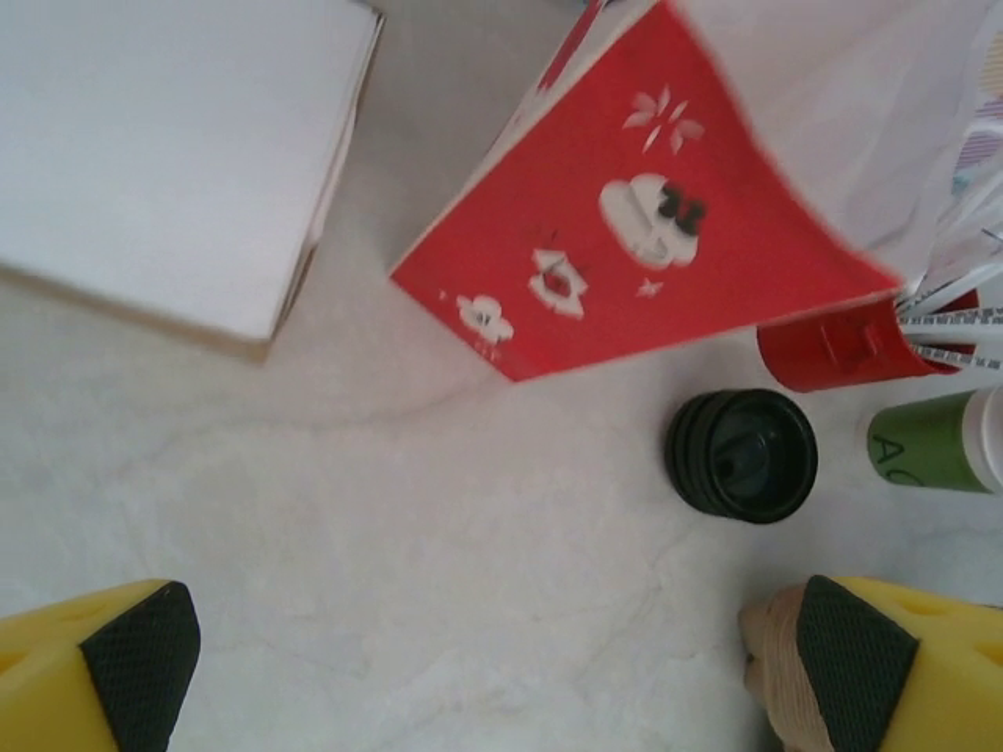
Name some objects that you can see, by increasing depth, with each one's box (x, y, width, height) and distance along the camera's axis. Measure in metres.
red paper bag: [392, 2, 509, 379]; 0.215 m
red cup: [757, 291, 221, 102]; 0.418 m
black round container: [664, 390, 154, 135]; 0.424 m

